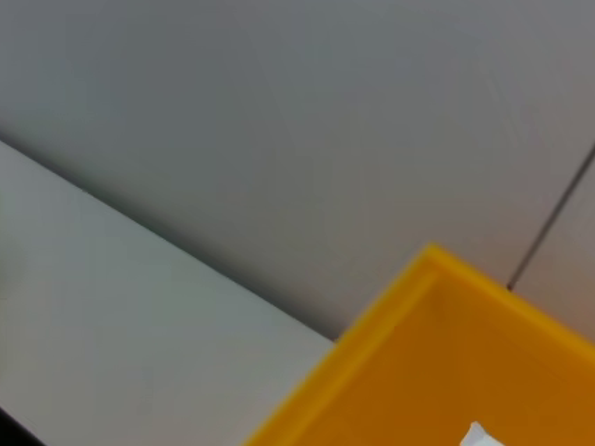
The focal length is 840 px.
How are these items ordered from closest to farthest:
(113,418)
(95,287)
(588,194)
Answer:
(588,194) < (113,418) < (95,287)

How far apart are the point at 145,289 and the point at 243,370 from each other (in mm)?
69

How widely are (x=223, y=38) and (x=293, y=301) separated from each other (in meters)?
0.148

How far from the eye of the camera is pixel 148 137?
44.1 centimetres

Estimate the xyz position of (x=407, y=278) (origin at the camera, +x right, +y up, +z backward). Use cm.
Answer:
(4.2, -2.1, -31.8)

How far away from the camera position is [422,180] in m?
0.368

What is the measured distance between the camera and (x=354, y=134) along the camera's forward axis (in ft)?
1.225

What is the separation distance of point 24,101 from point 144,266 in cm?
11.8

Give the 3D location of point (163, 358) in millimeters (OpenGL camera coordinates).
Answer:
(-65, -66, -413)

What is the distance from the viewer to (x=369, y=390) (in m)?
0.322

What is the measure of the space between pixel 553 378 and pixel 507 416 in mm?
31

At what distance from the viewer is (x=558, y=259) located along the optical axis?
354 mm

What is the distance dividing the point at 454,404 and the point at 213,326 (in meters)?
0.138

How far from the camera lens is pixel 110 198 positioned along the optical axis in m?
0.486

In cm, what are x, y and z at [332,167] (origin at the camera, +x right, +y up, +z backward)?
(1.6, 2.6, -39.0)

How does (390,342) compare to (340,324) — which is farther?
(340,324)

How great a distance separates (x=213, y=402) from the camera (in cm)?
40.2

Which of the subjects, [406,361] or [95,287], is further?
[95,287]

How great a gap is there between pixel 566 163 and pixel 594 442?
10.8 centimetres

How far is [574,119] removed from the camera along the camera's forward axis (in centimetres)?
31.7

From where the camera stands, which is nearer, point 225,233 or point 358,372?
point 358,372

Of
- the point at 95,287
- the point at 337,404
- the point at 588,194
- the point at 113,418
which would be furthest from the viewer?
the point at 95,287

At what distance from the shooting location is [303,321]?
0.458m
